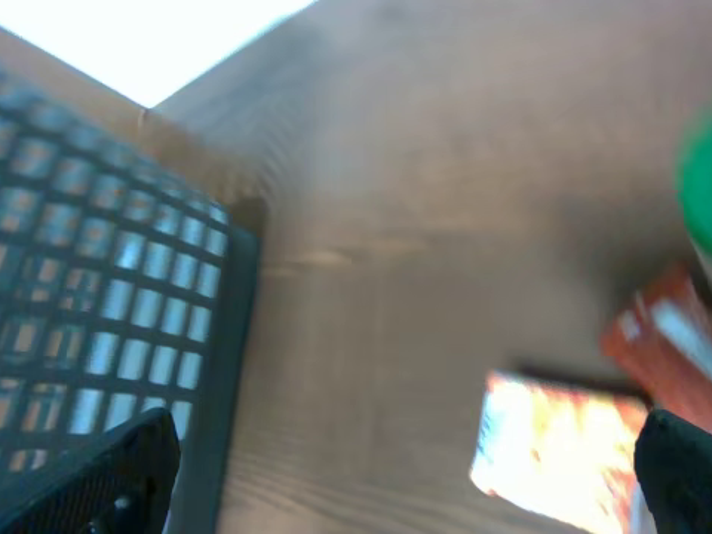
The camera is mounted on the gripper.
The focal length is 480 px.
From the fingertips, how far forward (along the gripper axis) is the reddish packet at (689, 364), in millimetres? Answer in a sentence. The gripper's remaining advance to be level with the reddish packet at (689, 364) is 90 mm.
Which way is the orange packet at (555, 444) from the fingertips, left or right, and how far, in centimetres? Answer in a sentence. The left/right displacement of the orange packet at (555, 444) relative to the tool tip is 7 cm to the right.
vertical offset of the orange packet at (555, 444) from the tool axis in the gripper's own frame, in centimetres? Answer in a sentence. The up/down move of the end effector in its own frame that lines it up with the orange packet at (555, 444) is 9 cm down.
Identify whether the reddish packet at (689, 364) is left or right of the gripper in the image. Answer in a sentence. The side of the gripper that the reddish packet at (689, 364) is on is the right.
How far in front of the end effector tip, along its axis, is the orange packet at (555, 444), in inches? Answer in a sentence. The approach depth from the fingertips to the orange packet at (555, 444) is about 3 in.
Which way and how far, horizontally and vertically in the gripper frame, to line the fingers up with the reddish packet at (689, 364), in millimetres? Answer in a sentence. To center the reddish packet at (689, 364) on the tool axis, the gripper moves 119 mm to the right and 51 mm down.
